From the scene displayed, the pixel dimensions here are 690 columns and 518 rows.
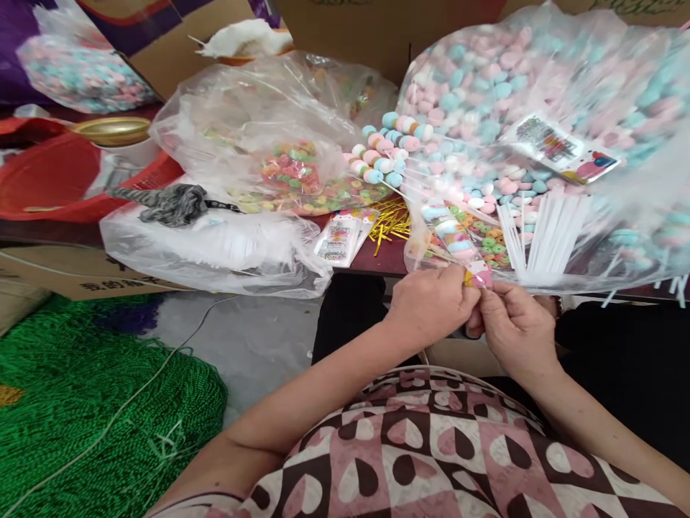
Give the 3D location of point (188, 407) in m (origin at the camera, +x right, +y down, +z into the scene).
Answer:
(-0.499, 0.640, 0.835)

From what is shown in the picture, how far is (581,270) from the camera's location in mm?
254

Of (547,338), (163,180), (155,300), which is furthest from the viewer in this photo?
(155,300)

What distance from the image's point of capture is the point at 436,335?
0.198 meters

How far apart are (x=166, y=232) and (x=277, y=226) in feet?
0.485

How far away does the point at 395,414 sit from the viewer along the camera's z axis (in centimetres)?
18.3

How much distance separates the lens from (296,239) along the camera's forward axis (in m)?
0.383

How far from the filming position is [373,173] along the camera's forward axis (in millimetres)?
347

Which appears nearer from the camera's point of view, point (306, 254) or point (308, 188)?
point (306, 254)

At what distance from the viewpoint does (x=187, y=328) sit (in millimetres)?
1090

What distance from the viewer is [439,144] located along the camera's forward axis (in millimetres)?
329

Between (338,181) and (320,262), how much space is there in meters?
0.186

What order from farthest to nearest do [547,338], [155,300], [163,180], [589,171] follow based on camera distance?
[155,300] > [163,180] > [589,171] > [547,338]

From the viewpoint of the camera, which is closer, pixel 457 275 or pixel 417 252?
pixel 457 275

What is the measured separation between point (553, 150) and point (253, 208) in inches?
18.77

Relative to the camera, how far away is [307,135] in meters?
0.336

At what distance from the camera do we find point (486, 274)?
0.658ft

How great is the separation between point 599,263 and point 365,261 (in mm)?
324

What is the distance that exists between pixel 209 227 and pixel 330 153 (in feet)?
0.815

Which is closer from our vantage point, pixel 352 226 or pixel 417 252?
pixel 417 252

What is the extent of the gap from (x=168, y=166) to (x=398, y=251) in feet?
1.460

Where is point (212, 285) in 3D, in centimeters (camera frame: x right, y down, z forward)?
(-17.6, 4.8, 34.2)

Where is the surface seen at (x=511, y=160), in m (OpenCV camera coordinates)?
(0.246, -0.194, 0.296)
